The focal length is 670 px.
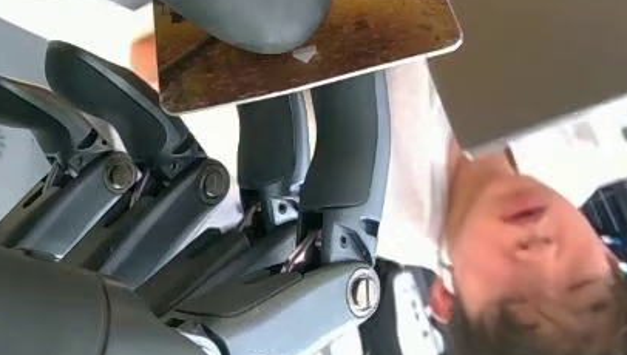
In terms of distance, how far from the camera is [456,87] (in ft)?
1.020

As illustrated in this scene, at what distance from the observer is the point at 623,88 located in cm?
28.7

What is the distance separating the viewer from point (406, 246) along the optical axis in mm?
648

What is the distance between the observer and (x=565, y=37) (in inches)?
11.91

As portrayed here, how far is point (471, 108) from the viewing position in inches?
12.03
